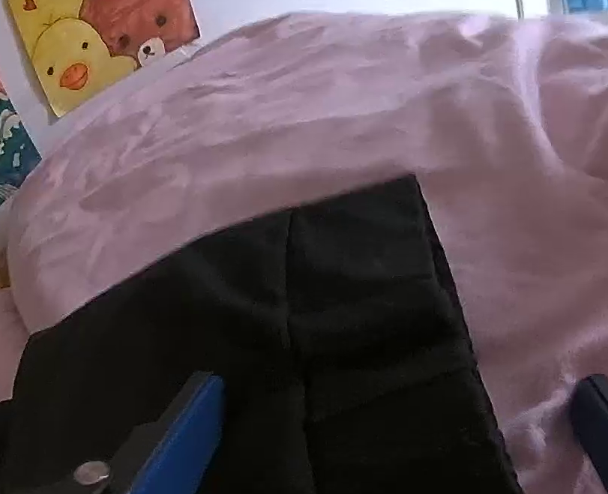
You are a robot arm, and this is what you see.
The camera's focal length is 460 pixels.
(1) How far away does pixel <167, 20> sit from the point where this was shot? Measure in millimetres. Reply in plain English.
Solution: The distance from the camera to pixel <167, 20> is 611 millimetres.
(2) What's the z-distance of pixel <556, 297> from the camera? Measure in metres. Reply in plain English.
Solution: The z-distance from the camera to pixel <556, 297> is 0.113 metres.
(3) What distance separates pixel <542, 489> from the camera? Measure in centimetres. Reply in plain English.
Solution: Along the camera's viewing axis, pixel <542, 489> is 8.6 centimetres out.
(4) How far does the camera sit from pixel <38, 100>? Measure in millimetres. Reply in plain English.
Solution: The depth of pixel <38, 100> is 540 millimetres.
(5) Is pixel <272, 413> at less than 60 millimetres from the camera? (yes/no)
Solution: No.
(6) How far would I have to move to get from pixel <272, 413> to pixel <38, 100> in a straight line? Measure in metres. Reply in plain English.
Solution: The real-world distance between pixel <272, 413> and pixel <38, 100> is approximately 0.615 metres.
